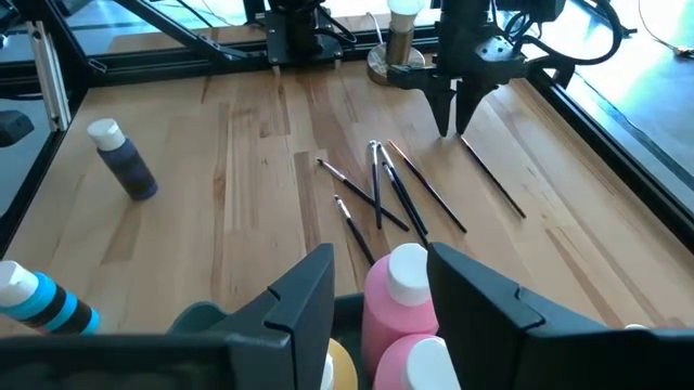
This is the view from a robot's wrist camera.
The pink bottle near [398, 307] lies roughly 3.4 inches from the fingertips.
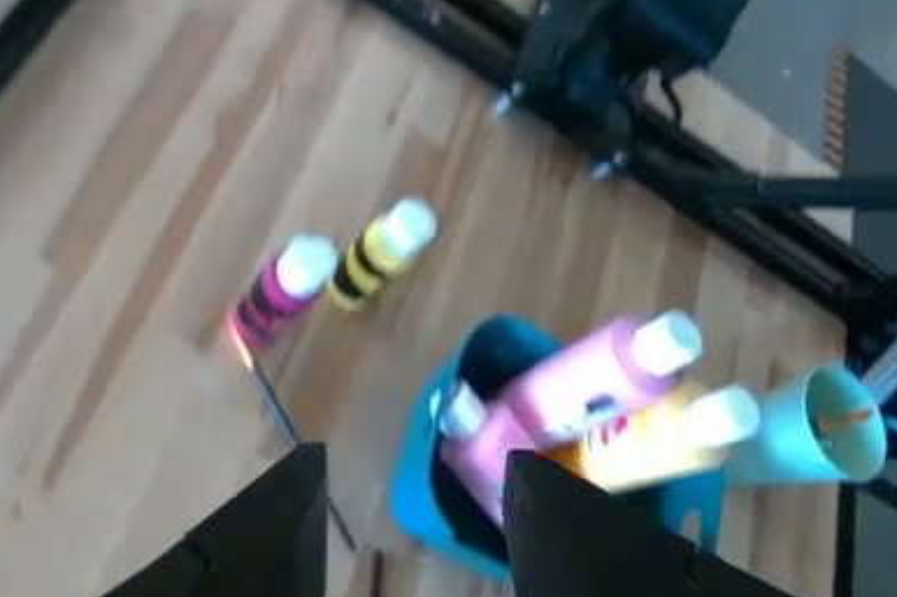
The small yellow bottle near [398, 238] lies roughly 13.3 inches from the fingertips.
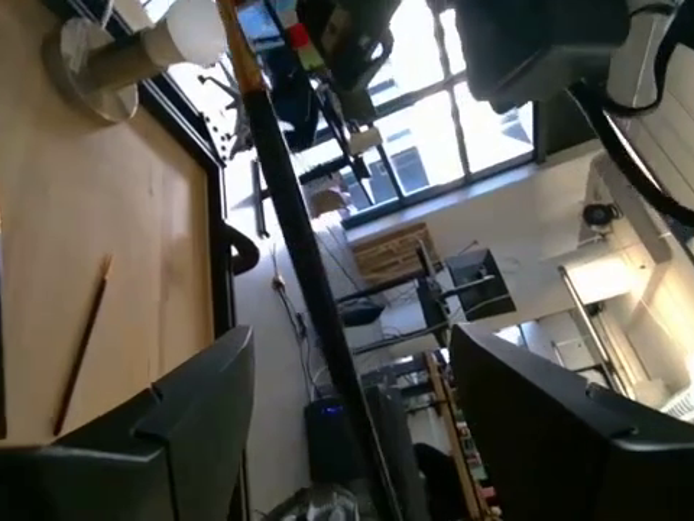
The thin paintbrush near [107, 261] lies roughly 13.7 inches from the fingertips.
